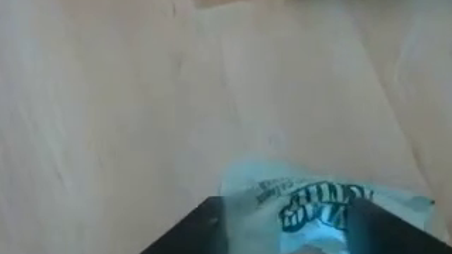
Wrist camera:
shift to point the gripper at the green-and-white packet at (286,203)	0.1 centimeters to the left and 0.6 centimeters up
